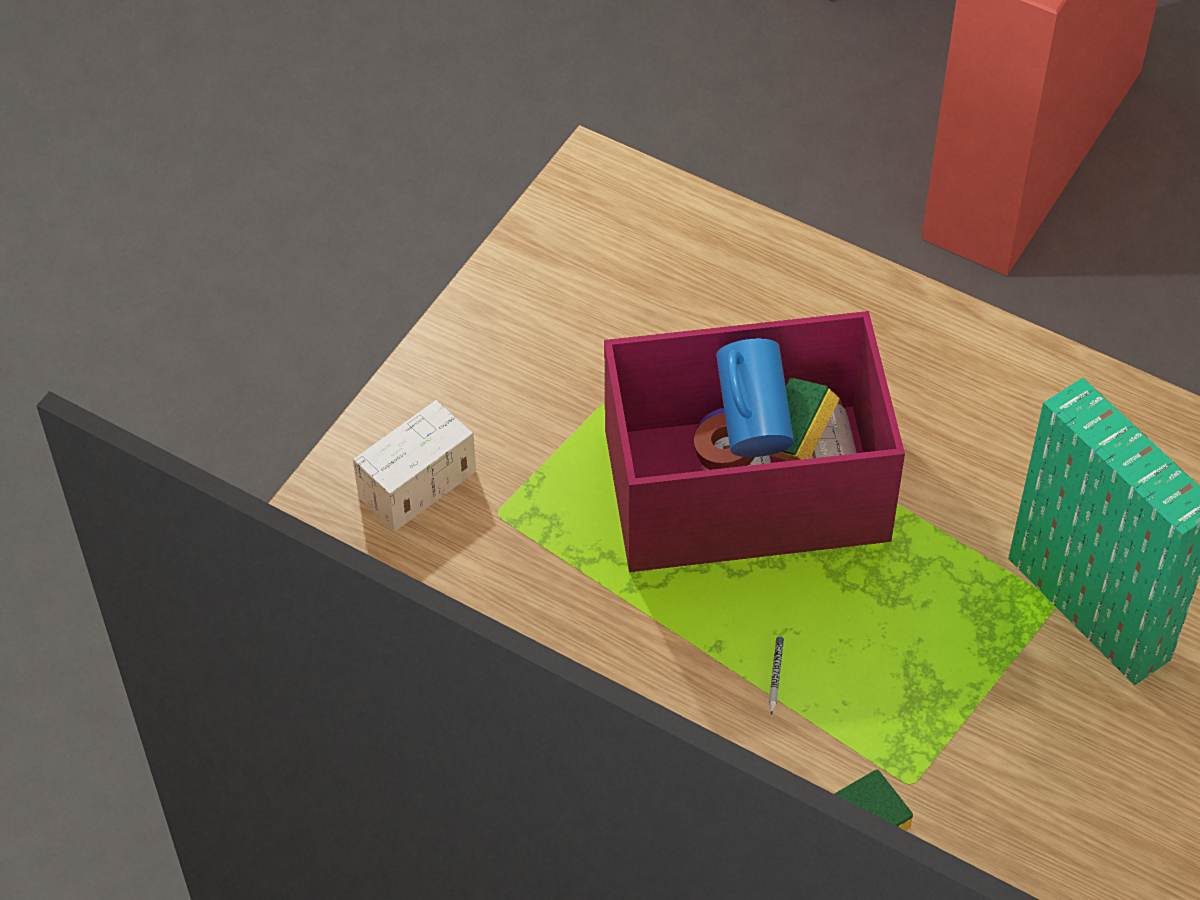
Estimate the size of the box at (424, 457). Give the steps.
True size ≈ 14.5 cm
Edge pixels: (364, 502), (466, 427)
Apparent size = √((466 − 364)² + (502 − 427)²) = 127 px
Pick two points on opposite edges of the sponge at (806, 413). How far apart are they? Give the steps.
True size ≈ 8.9 cm
Edge pixels: (796, 459), (814, 383)
Apparent size = √((814 − 796)² + (459 − 383)²) = 78 px
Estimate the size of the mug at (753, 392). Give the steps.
True size ≈ 12.7 cm
Edge pixels: (745, 340), (763, 455)
Apparent size = √((763 − 745)² + (455 − 340)²) = 116 px
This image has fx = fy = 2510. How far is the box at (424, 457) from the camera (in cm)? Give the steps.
Depth = focal length × true size / apparent size = 2510 × 14.5 / 127 = 286.6 cm
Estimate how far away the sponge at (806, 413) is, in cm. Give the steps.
Depth = focal length × true size / apparent size = 2510 × 8.9 / 78 = 286.4 cm
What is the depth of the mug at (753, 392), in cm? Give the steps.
Depth = focal length × true size / apparent size = 2510 × 12.7 / 116 = 274.8 cm
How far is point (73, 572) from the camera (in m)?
3.911
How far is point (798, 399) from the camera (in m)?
2.798
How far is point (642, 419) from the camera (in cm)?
291.9
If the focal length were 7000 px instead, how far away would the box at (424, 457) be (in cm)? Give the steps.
Depth = focal length × true size / apparent size = 7000 × 14.5 / 127 = 799.2 cm
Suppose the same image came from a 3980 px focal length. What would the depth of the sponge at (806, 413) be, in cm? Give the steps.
Depth = focal length × true size / apparent size = 3980 × 8.9 / 78 = 454.1 cm
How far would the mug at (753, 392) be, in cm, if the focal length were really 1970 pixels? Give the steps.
Depth = focal length × true size / apparent size = 1970 × 12.7 / 116 = 215.7 cm
